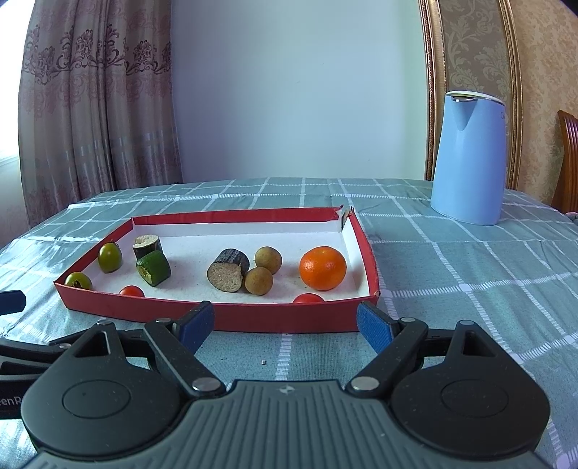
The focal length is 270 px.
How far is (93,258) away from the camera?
0.278m

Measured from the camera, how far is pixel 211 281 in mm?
250

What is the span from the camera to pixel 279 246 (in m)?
0.333

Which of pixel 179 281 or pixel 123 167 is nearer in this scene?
pixel 179 281

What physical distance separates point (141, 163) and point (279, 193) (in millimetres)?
995

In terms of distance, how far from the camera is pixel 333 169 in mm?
1135

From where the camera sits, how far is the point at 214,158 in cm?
130.1

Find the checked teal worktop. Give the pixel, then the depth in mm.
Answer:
(470, 289), 231 mm

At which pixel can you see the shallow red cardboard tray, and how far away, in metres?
(231, 318), 0.194 metres

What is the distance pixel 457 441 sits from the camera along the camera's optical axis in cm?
3.2

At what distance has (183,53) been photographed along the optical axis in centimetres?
109.6

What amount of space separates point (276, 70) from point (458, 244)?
1.064 m

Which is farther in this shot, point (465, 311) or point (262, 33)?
point (262, 33)

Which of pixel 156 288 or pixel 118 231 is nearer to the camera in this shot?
pixel 156 288

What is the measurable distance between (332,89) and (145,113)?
35.44 inches

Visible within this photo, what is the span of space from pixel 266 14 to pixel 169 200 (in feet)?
3.345

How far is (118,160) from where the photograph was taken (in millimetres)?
985

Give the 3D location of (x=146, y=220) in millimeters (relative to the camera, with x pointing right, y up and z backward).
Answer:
(-212, 29, -372)

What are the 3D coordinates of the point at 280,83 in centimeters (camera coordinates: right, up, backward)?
(-2.3, 68.6, -104.6)
